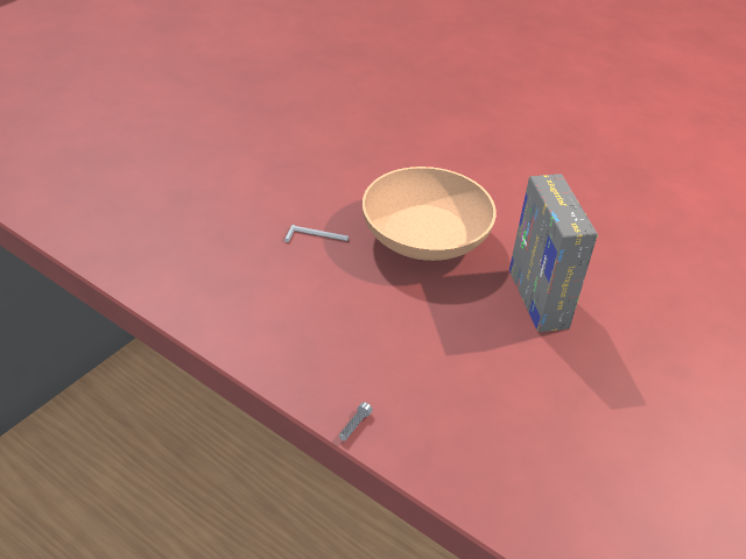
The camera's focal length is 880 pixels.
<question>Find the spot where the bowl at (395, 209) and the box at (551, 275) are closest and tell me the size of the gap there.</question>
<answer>~22 mm.</answer>
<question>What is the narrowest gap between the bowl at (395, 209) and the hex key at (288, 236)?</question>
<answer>~22 mm.</answer>
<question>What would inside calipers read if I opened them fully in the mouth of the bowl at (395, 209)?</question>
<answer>~105 mm.</answer>
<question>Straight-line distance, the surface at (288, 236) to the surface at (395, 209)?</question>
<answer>~96 mm.</answer>
